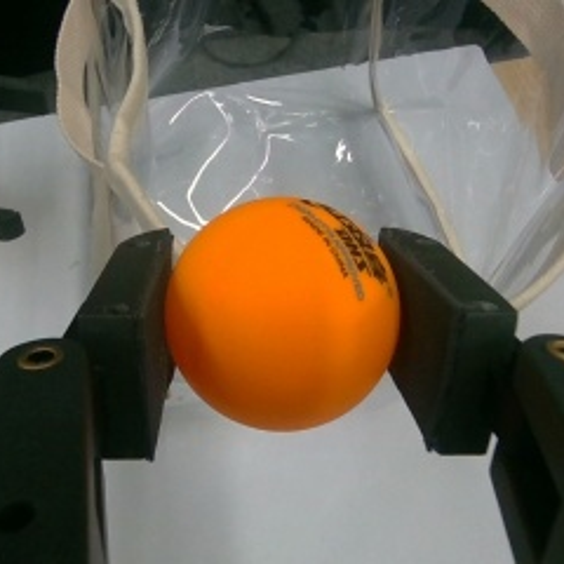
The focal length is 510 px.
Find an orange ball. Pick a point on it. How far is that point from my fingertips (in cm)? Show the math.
Where the fingertips would meet: pixel (279, 311), depth ≈ 11.2 cm
Orange ball: pixel (283, 330), depth ≈ 8.2 cm
Ahead = object depth − fingertip depth = 8.2 − 11.2 = -3.0 cm
Right of the fingertips ≈ -0.2 cm
Down from the fingertips ≈ 0.1 cm
Distance = √(ahead² + right² + down²) = √((-3.0)² + (-0.2)² + 0.1²) = 3.0 cm
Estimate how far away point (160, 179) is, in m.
0.398
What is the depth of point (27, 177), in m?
0.407
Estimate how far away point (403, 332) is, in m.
0.094
